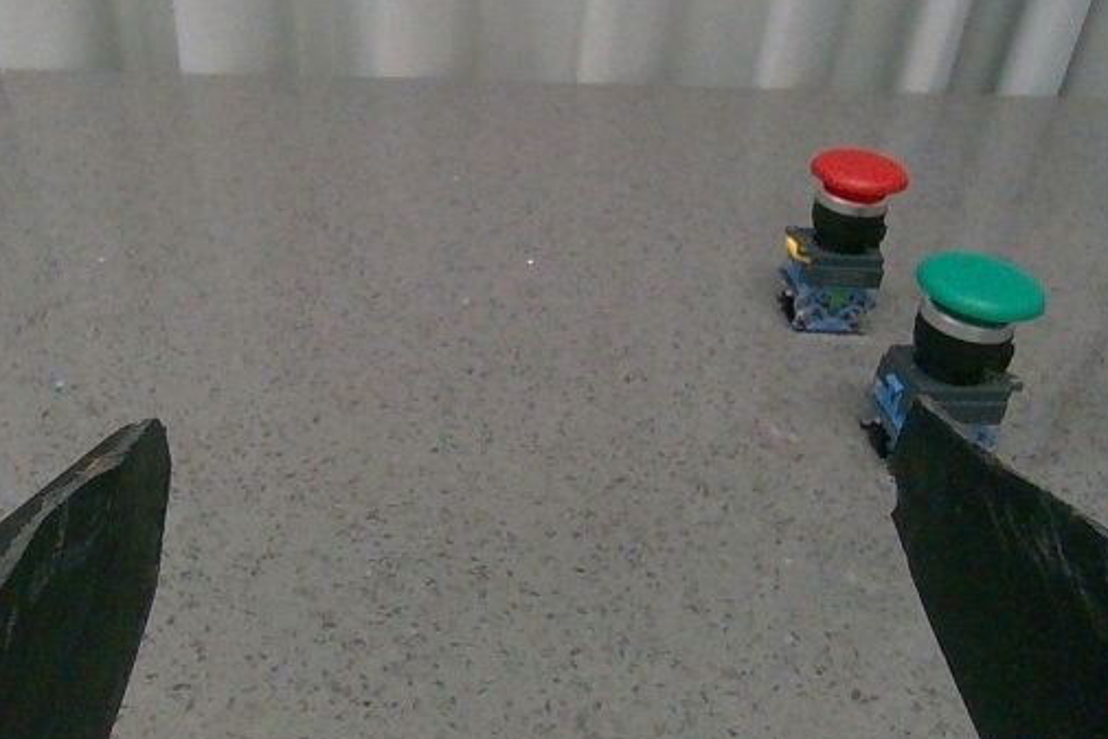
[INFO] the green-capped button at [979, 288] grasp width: 3.6 cm
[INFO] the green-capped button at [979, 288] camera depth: 28.2 cm
